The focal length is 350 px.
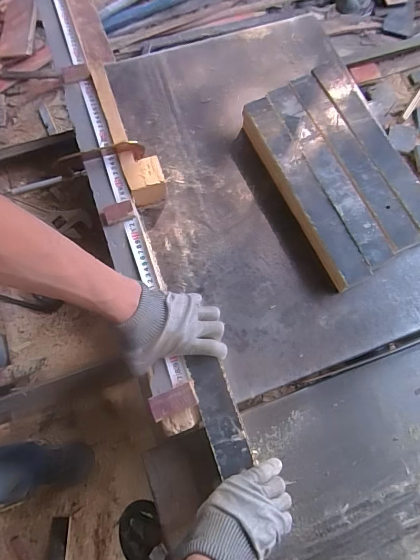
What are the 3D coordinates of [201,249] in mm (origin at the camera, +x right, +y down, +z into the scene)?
(-15, -54, 619)

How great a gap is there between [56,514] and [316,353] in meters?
1.097

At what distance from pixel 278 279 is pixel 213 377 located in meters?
0.206

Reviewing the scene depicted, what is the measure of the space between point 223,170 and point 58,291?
1.366ft

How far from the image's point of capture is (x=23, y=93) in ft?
5.271

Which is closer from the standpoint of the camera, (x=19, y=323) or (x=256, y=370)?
(x=256, y=370)

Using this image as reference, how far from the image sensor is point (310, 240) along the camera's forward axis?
1.900 ft

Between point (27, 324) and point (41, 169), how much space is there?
0.305 metres

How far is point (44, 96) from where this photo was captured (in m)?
1.571

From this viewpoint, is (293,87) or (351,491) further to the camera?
(293,87)

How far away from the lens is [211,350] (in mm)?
494

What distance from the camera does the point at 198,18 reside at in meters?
1.698

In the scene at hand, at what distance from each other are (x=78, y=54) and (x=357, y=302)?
2.260 feet

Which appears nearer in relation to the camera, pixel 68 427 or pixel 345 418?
pixel 345 418

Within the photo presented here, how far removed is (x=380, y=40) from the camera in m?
1.729

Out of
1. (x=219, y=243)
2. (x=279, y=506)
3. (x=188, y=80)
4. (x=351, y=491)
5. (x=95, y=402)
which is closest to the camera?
(x=279, y=506)

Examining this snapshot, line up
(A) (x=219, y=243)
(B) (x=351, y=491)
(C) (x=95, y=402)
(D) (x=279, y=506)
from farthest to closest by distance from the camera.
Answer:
(C) (x=95, y=402) > (A) (x=219, y=243) > (B) (x=351, y=491) > (D) (x=279, y=506)

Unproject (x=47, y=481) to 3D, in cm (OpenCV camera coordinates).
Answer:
(-52.9, 65.9, 115.9)

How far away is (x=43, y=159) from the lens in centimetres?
70.3

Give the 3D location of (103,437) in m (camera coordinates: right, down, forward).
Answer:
(-0.357, 0.534, 1.191)

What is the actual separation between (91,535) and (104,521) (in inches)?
2.13

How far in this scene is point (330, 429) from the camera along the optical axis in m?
0.524

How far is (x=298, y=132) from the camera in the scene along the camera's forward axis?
0.624m
